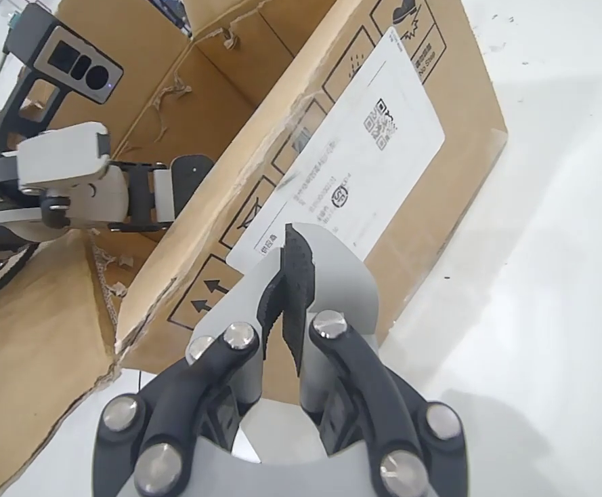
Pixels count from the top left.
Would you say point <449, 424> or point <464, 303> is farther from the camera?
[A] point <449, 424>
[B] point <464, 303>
[B] point <464, 303>
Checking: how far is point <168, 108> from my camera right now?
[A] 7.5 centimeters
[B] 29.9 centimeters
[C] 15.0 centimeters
[B] 29.9 centimeters
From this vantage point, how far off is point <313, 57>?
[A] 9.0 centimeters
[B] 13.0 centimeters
[B] 13.0 centimeters
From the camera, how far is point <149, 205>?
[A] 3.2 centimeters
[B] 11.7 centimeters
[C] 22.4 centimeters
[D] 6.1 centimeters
[C] 22.4 centimeters
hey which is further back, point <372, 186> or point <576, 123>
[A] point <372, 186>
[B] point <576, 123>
[B] point <576, 123>
